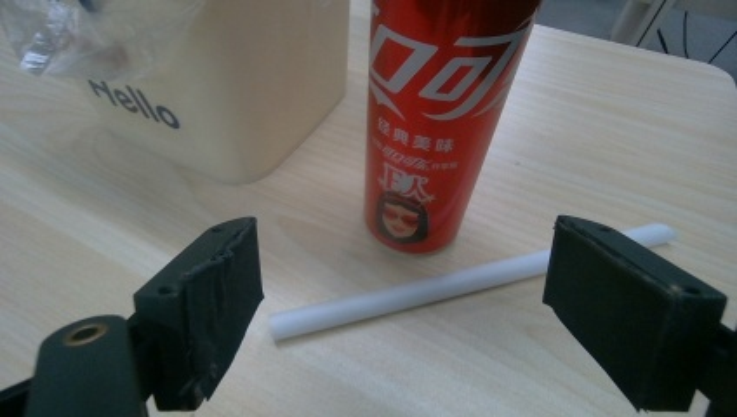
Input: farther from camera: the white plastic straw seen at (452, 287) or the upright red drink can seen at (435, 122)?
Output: white plastic straw
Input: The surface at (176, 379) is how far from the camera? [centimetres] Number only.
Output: 6.5
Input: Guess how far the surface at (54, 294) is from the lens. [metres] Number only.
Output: 0.190
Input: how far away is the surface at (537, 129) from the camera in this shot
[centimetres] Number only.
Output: 28.6
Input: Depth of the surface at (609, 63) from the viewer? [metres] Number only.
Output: 0.354
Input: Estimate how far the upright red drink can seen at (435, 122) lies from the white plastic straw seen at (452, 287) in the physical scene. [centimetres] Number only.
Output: 9.2
